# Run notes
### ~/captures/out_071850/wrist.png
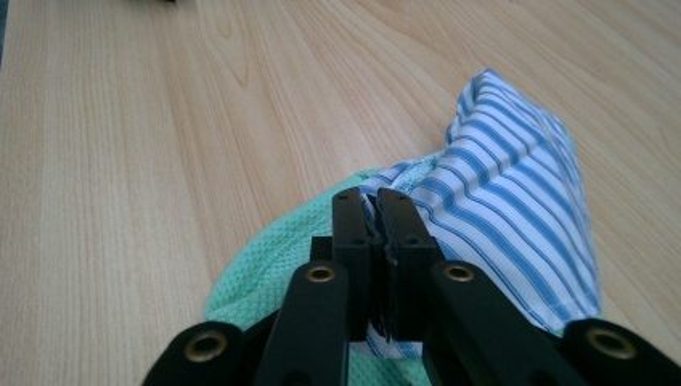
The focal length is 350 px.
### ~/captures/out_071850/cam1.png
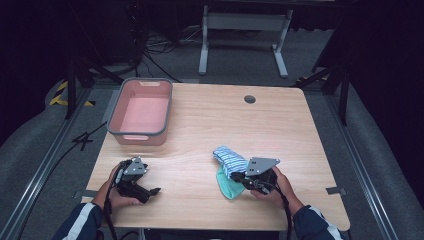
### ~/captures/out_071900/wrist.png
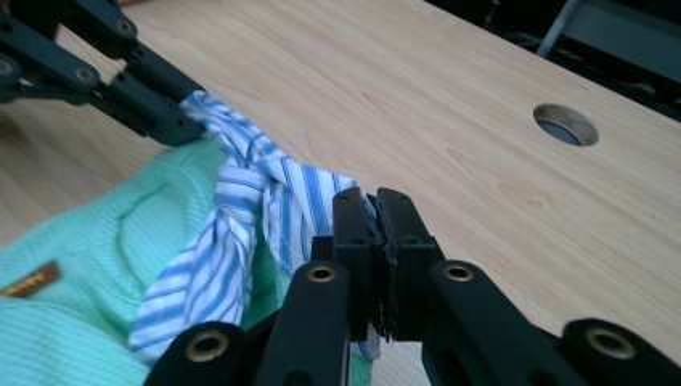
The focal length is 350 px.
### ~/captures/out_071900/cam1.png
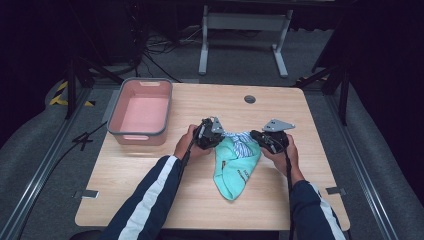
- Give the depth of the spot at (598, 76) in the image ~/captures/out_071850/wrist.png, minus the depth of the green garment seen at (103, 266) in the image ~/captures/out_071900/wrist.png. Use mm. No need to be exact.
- 93 mm.
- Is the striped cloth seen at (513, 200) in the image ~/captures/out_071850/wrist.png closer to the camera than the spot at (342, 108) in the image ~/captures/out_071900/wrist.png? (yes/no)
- Yes.
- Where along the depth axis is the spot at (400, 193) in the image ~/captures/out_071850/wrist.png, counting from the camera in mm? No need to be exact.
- 106 mm.
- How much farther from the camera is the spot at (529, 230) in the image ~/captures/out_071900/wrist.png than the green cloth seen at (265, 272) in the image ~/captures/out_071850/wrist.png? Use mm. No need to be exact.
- 64 mm.
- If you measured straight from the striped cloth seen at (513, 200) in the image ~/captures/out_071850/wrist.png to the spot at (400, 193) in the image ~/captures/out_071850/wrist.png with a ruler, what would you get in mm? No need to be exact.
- 62 mm.
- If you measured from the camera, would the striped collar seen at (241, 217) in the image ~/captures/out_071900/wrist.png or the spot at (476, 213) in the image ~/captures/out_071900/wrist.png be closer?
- The striped collar seen at (241, 217) in the image ~/captures/out_071900/wrist.png.
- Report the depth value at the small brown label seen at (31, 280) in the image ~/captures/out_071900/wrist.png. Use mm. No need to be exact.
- 138 mm.
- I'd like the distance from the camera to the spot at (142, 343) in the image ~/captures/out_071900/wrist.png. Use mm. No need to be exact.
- 108 mm.
